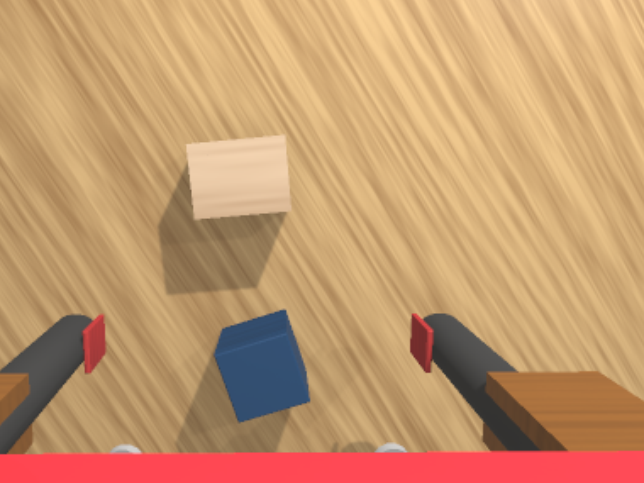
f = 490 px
> Which way must you shift to be aligned with point (x=577, y=43): left or right?
Right, no doubt.
> you're the gripper. is the cube at pixel (x=261, y=366) less than 4 centimetres from your fingertips?
Yes.
> Camera-to-block at pixel (x=239, y=177) range?
About 15.6 centimetres from the camera.
> How much should the claw move across and up or down to aim at the block at pixel (x=239, y=177)?
Correction is 0.6 centimetres left and 4.5 centimetres up.
